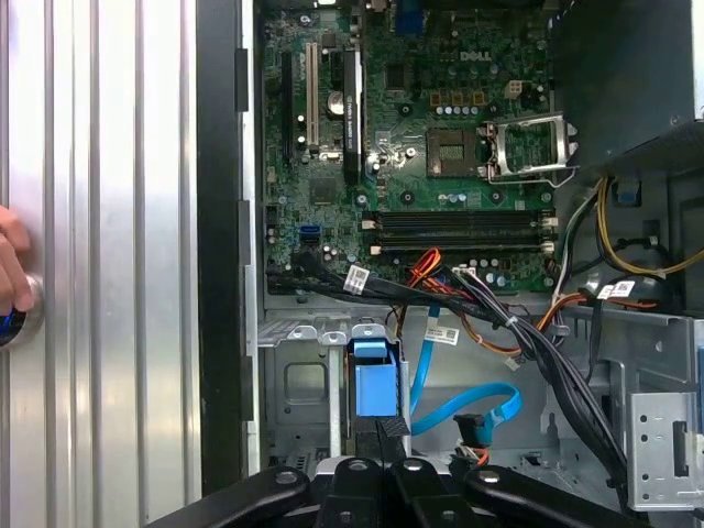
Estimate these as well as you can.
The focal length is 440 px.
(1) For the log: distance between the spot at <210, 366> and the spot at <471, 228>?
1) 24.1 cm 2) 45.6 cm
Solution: 1
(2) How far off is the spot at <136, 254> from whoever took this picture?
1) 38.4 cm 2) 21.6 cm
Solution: 1
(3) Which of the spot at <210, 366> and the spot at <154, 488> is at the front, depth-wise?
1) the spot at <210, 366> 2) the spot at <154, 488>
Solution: 1
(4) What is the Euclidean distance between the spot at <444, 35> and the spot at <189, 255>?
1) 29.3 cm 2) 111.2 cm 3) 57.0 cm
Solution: 1
